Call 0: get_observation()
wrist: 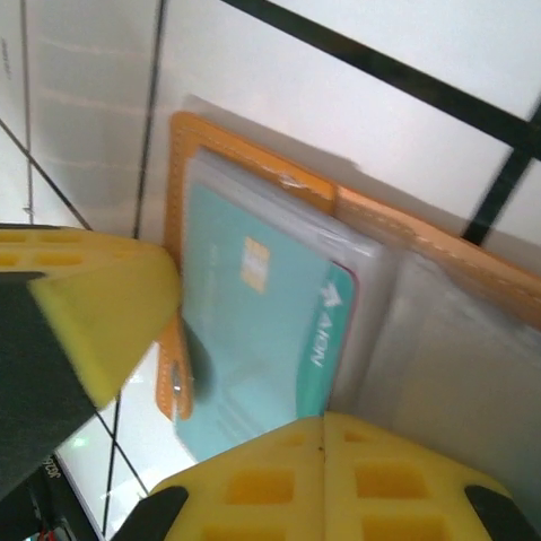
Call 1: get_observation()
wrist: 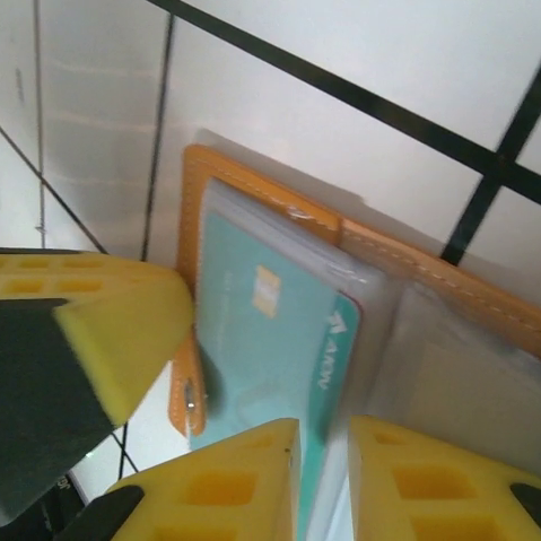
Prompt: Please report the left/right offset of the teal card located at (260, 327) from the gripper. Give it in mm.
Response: For the teal card located at (260, 327): 15 mm left.

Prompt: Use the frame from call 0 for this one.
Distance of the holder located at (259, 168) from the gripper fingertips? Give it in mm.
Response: Around 59 mm, I'd say.

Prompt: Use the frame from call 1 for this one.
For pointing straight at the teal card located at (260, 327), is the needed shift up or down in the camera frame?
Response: Up, as the camera sees it.

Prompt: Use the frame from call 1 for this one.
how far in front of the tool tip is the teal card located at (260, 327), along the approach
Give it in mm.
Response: It's 22 mm.

